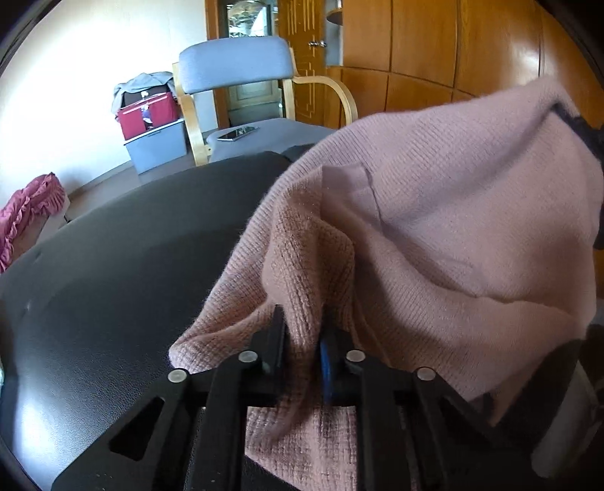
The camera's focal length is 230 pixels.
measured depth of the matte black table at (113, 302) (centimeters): 16.7
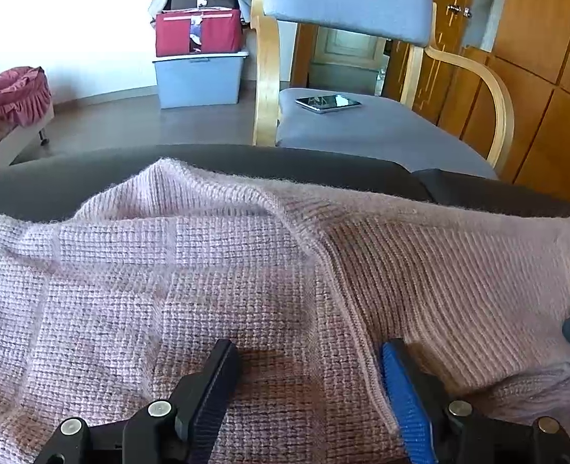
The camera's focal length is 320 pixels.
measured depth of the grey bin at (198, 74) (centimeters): 171.6
